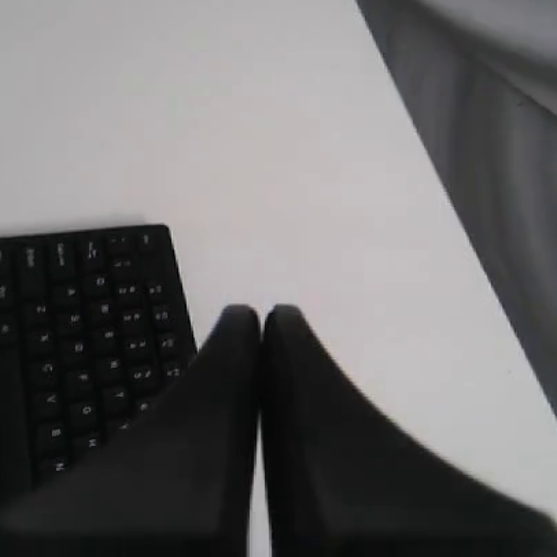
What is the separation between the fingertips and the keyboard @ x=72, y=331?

The separation between the fingertips and the keyboard @ x=72, y=331 measures 32.2 centimetres.

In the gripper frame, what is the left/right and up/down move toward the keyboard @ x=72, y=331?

Aligning the claw with the keyboard @ x=72, y=331 in the gripper's frame takes 11.0 centimetres left and 14.8 centimetres down.

